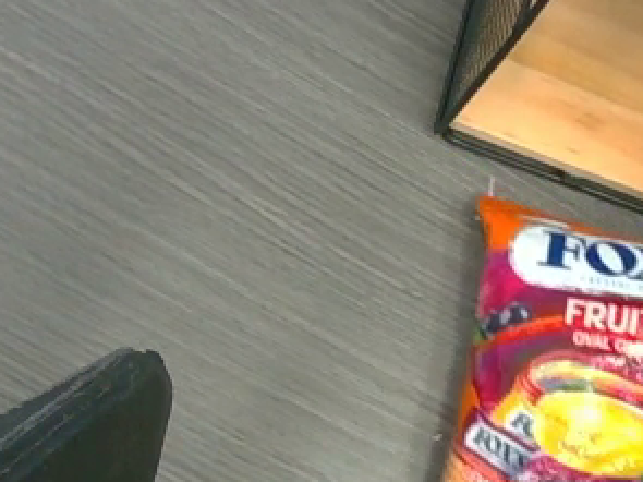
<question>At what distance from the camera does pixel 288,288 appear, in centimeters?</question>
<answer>Roughly 36.0 cm from the viewpoint.</answer>
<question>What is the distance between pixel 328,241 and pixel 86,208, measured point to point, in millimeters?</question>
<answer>Estimated: 98 mm.</answer>
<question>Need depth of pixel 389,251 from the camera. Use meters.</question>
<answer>The depth is 0.373 m.</answer>
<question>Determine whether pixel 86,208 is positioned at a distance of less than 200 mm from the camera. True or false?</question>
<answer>false</answer>
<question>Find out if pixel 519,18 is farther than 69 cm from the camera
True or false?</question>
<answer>false</answer>
